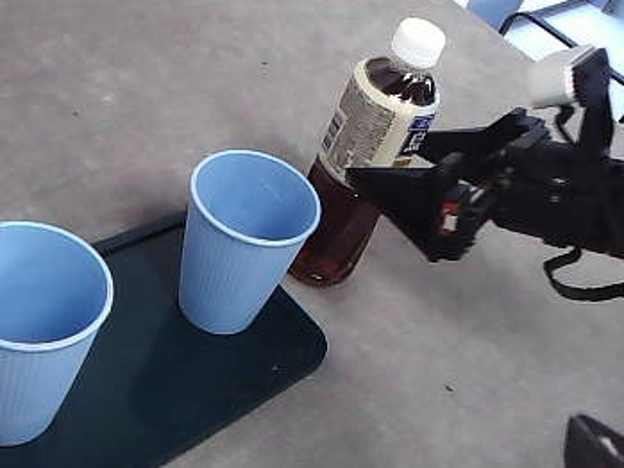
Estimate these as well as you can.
Is the camera closer to point (127,440) than to point (92,150)? Reply YES or NO.

YES.

Estimate the distance from the camera to point (490,429). Give it in inches. Tell me briefly.

Maybe 23.0 inches.

Please give distance of point (490,429) from point (126,313). Give it in inches. Tell me briefly.

That's roughly 10.7 inches.

